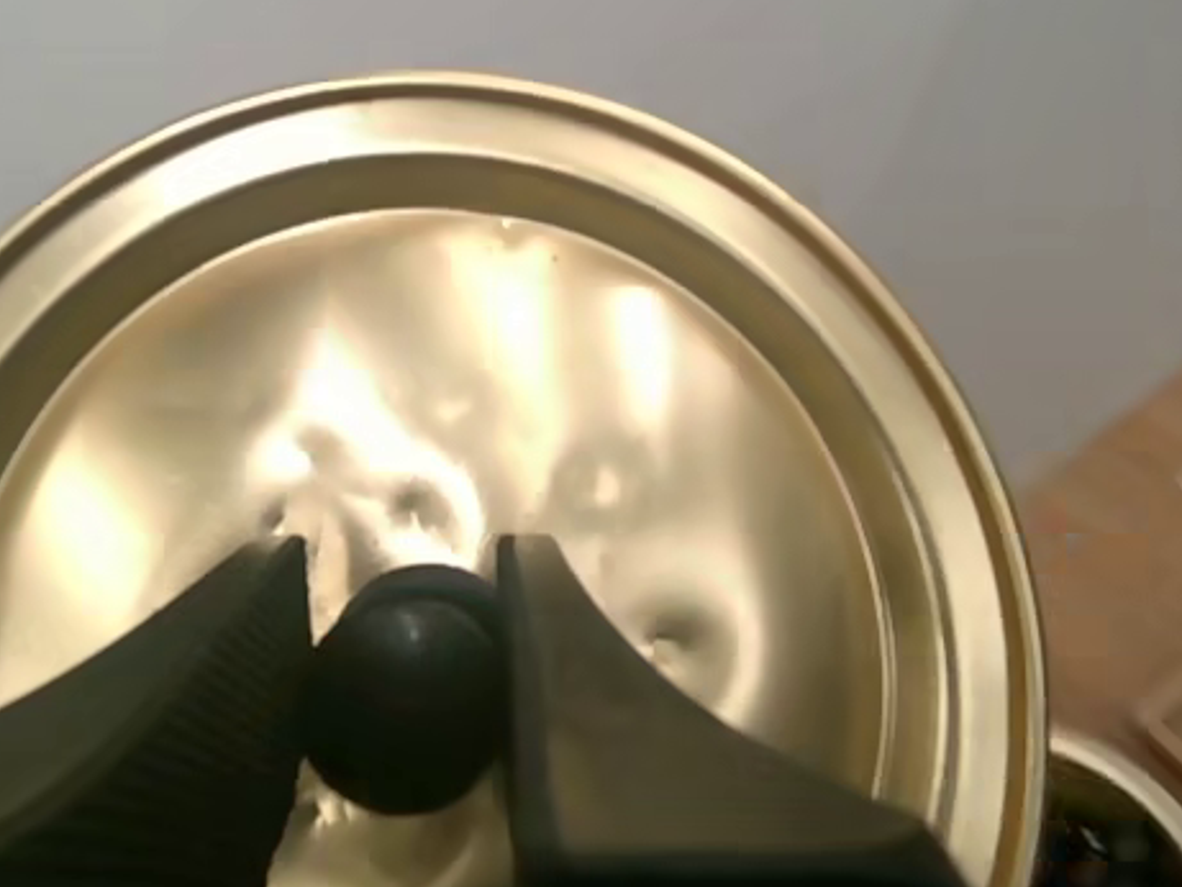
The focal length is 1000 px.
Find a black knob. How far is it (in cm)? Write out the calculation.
Location: (403, 693)
Opposite edges: (406, 570), (406, 813)
Apparent size = 813 - 570 = 243 px
True size: about 2.8 cm
Depth = focal length * true size / apparent size = 1000 * 2.8 / 243 = 11.5 cm
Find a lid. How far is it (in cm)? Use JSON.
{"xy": [398, 321], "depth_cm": 16.0}
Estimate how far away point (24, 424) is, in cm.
15.6
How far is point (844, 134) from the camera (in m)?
0.46
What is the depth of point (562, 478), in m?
0.15
